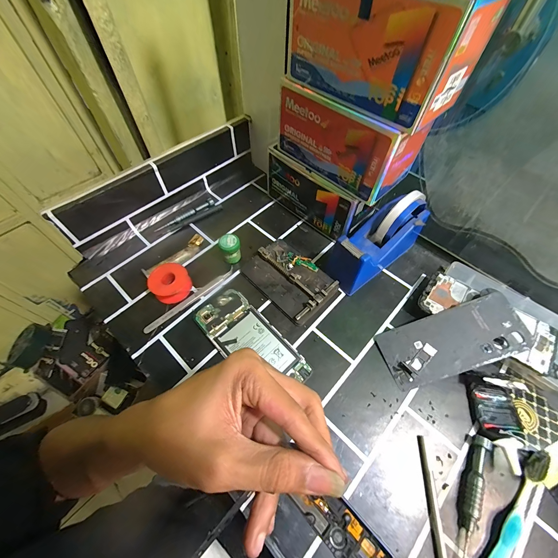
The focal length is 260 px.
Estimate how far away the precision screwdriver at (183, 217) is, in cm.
45.8
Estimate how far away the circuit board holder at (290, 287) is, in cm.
38.8
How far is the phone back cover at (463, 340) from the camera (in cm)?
32.7
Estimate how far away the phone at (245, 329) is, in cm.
34.4
